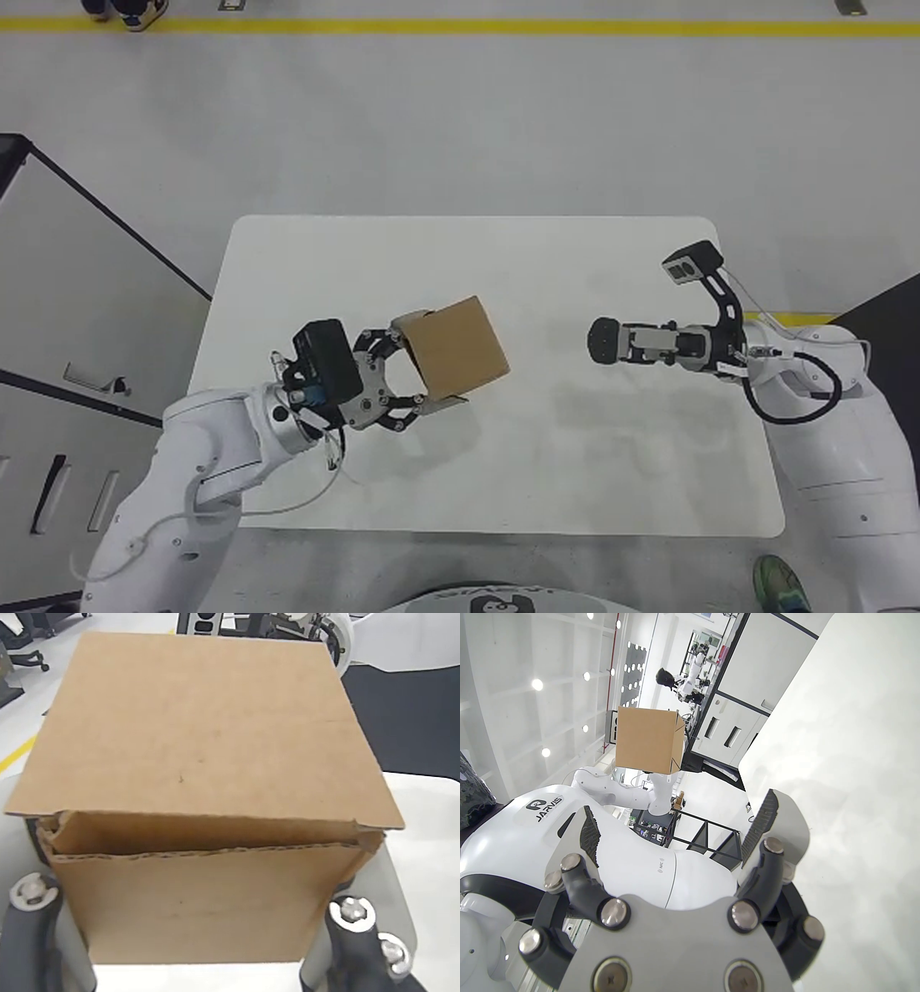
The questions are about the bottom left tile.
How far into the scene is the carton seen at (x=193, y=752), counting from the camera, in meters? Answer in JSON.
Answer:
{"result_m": 0.095}
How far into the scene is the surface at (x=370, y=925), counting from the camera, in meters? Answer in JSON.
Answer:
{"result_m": 0.090}
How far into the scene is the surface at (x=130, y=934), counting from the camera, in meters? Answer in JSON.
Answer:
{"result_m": 0.116}
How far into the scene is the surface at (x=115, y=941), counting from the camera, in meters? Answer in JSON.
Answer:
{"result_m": 0.118}
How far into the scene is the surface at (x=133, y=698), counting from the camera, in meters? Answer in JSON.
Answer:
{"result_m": 0.106}
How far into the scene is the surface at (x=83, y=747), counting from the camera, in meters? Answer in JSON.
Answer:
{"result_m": 0.092}
